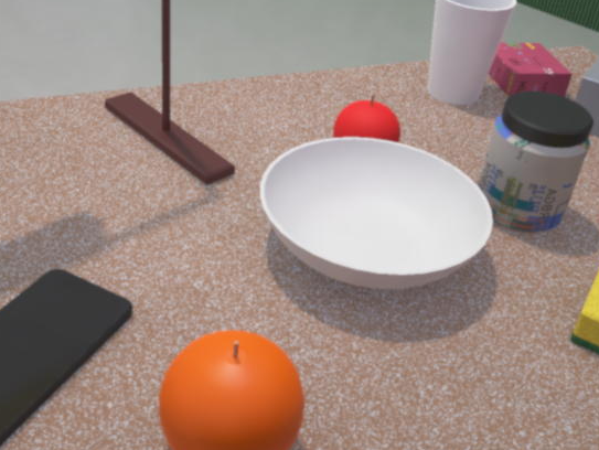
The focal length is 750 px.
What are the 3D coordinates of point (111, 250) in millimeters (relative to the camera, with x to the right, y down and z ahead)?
(-138, 19, 550)

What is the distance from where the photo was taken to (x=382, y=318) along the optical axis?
1.716 ft

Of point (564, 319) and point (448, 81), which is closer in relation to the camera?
point (564, 319)

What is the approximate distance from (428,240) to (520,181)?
85 millimetres

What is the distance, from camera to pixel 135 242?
0.561 m

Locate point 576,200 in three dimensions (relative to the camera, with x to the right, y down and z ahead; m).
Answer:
(0.242, -0.022, 0.666)

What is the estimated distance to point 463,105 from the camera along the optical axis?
790mm

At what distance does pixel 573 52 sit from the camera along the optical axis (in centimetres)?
93.2

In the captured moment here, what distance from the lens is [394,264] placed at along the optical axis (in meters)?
0.564

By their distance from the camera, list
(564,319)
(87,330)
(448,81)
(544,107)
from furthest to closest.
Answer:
(448,81) > (544,107) > (564,319) > (87,330)

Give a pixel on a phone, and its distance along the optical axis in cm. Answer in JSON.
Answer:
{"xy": [4, 370], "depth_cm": 44.4}

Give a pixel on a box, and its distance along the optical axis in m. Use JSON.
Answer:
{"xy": [528, 70], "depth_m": 0.807}

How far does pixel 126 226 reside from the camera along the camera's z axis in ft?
1.883

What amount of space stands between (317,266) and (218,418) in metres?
0.162

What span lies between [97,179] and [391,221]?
0.244 meters

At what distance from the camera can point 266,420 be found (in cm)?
37.5

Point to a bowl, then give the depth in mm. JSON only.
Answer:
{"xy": [375, 212], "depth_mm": 614}

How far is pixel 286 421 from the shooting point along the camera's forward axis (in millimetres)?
383

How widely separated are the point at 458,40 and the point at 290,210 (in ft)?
0.932

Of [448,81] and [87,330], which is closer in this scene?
[87,330]
